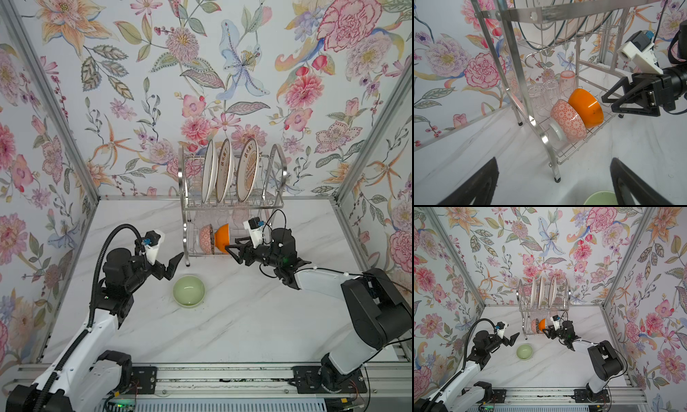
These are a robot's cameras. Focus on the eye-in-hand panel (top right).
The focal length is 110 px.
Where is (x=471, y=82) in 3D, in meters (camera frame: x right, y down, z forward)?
(-0.311, -0.075, 0.463)

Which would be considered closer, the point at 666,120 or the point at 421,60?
the point at 421,60

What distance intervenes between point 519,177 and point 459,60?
0.41 meters

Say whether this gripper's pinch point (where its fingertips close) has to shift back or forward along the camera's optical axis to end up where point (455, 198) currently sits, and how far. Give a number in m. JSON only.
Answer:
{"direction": "back", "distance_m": 0.033}

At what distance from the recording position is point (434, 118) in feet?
1.45

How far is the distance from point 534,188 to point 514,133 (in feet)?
0.60

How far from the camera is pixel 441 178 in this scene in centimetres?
33.1

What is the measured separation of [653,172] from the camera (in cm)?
28.2

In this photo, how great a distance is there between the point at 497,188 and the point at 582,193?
0.692 feet

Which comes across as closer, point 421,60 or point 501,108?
point 421,60

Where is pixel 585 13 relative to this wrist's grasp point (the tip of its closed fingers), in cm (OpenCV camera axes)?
(3.7, -14.1, 2.9)

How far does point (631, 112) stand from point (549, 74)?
1.665 ft

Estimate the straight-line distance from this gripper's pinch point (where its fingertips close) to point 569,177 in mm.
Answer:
245

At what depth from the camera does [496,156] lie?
0.36 metres

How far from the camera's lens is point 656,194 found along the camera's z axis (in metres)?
0.06

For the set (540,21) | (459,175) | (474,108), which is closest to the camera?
(540,21)

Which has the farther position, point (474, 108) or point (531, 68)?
point (531, 68)

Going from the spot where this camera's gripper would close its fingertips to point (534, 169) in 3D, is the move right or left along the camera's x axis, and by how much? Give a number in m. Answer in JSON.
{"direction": "left", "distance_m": 0.044}

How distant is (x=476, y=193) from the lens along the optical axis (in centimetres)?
7.3

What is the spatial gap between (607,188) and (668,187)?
0.444 ft

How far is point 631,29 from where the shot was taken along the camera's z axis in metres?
0.64

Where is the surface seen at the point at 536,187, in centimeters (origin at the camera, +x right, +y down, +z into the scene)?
(-3.3, 19.5, 29.0)

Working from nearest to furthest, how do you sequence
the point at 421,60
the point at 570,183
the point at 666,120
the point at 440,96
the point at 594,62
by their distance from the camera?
the point at 570,183
the point at 421,60
the point at 666,120
the point at 440,96
the point at 594,62

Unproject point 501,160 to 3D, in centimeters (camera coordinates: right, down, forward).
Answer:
(-14.3, 16.1, 35.1)

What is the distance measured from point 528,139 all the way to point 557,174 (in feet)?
0.53

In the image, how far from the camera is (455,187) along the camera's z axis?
0.31m

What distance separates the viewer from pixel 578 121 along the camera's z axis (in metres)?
0.26
